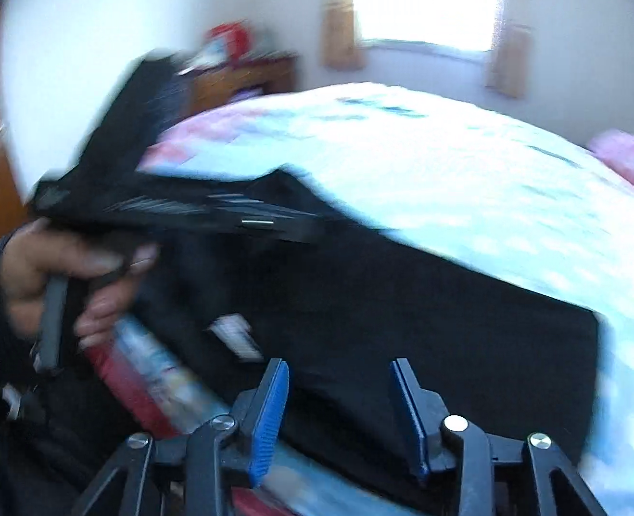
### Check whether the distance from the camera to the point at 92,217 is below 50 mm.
No

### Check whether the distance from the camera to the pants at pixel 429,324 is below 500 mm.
Yes

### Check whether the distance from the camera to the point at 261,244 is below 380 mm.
Yes

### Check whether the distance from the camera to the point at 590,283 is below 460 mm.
Yes

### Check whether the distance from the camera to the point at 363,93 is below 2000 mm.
Yes

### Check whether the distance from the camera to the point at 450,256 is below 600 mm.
Yes

